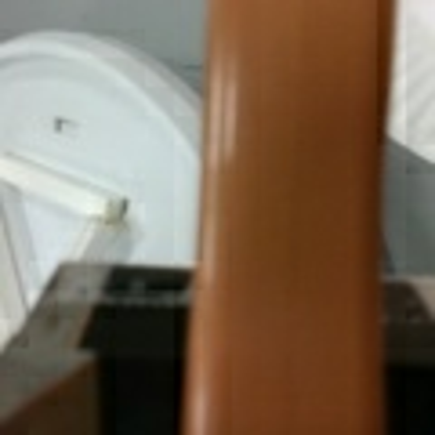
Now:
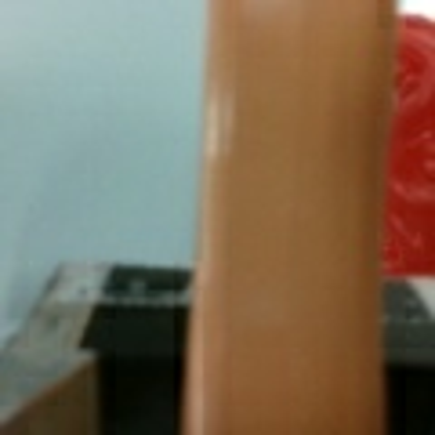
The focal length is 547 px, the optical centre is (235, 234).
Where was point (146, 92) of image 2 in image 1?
out of view
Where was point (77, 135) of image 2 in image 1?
out of view
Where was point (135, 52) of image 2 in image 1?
out of view
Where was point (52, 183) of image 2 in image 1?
out of view
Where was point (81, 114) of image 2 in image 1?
out of view
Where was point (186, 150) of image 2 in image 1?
out of view
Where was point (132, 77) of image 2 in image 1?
out of view
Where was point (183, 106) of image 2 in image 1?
out of view
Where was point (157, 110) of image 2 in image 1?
out of view
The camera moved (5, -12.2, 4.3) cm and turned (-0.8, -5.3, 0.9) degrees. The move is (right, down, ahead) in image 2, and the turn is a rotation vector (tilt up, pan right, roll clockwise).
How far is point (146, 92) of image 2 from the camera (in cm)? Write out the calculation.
Same point in image 1: out of view, so can't triangulate
Depth by eye ≈ 22.5 cm
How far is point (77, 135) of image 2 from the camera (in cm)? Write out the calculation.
Same point in image 1: out of view, so can't triangulate
Depth by eye ≈ 25.9 cm
